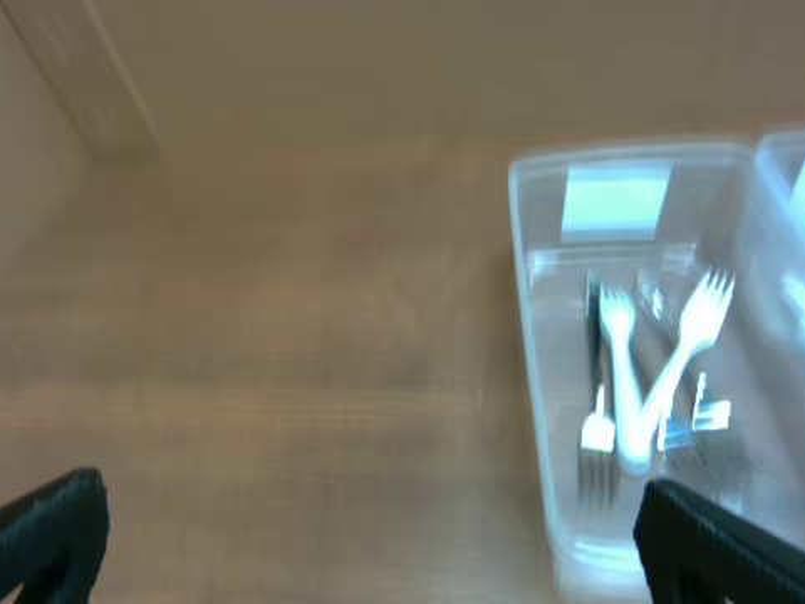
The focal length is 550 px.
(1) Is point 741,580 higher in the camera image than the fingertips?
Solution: No.
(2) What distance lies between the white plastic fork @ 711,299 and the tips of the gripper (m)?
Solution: 0.447 m.
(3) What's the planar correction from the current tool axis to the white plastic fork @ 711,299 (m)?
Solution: Right: 0.275 m; down: 0.121 m.
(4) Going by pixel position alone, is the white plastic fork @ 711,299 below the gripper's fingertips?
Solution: No.
